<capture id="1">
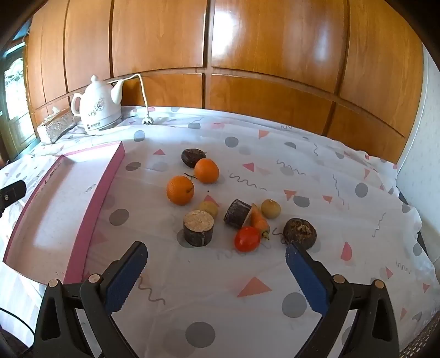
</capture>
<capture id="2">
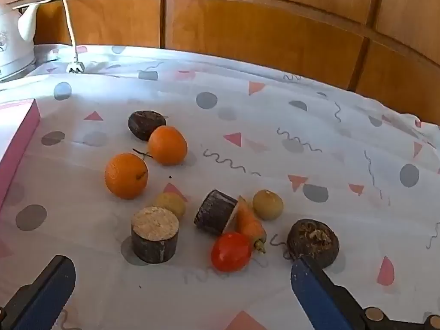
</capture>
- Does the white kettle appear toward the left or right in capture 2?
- Left
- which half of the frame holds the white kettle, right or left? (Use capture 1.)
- Left
